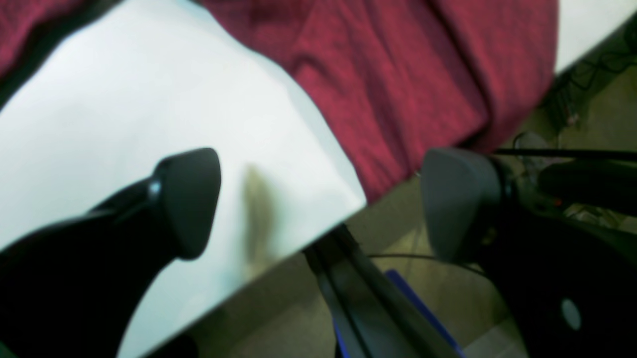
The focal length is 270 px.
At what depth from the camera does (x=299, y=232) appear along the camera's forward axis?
143mm

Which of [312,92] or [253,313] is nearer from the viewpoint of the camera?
[312,92]

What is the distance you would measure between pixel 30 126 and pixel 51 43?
0.117 feet

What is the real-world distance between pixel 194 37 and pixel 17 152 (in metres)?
0.088

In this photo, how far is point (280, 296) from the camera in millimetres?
947

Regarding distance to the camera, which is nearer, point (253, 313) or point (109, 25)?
point (109, 25)

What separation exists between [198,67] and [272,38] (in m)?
0.037

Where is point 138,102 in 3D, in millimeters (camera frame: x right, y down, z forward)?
(-81, -35, 117)

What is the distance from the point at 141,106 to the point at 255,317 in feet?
3.207

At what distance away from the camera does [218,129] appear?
126 millimetres

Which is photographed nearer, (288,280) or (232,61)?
(232,61)

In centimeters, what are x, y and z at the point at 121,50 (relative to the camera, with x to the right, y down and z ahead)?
(-8.6, -5.6, 11.4)

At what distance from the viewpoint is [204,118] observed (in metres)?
0.124

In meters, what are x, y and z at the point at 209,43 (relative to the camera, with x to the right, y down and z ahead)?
(-0.052, -0.063, 0.122)

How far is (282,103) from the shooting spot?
132 mm

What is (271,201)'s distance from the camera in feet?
0.449

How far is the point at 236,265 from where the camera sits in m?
0.139

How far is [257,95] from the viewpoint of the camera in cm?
12.9

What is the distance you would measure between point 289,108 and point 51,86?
9.9 centimetres

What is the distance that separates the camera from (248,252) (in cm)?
13.9
